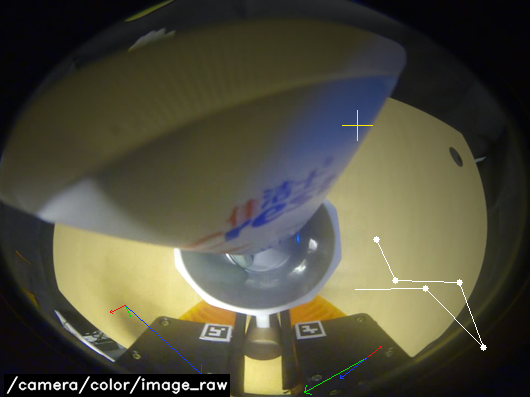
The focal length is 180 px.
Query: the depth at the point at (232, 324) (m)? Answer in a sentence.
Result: The point at (232, 324) sits about 0.068 m away.
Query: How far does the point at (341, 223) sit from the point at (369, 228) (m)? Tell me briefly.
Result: Best guess: 0.039 m.
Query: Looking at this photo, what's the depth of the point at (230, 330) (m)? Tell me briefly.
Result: Depth: 0.061 m.
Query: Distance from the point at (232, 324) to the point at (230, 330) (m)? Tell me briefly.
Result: 0.007 m or so.
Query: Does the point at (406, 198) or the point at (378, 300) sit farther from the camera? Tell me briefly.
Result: The point at (406, 198), by depth.
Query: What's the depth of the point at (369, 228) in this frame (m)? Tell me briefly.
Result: Roughly 0.188 m from the viewpoint.
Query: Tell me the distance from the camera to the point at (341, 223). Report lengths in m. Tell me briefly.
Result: About 0.193 m.
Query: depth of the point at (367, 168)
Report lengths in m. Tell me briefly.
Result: 0.213 m, roughly.
